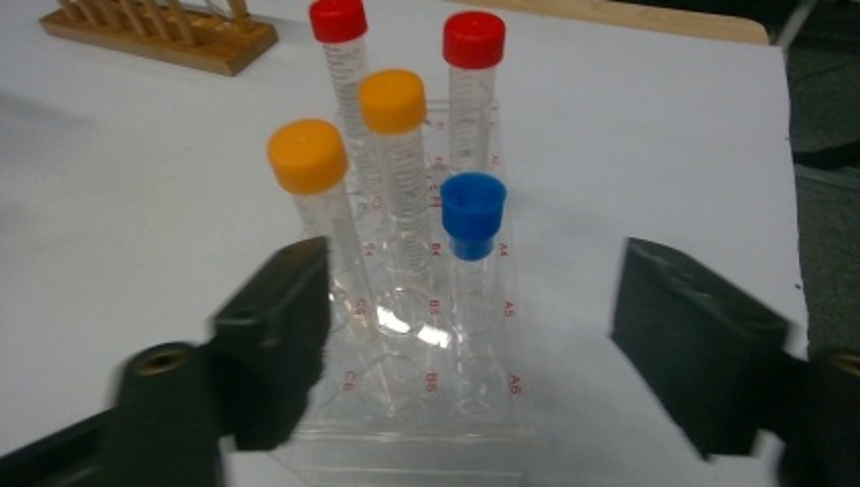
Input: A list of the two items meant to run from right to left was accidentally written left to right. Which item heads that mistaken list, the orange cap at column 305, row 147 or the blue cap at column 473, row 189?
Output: The orange cap.
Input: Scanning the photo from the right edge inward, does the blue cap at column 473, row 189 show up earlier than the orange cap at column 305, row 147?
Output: Yes.
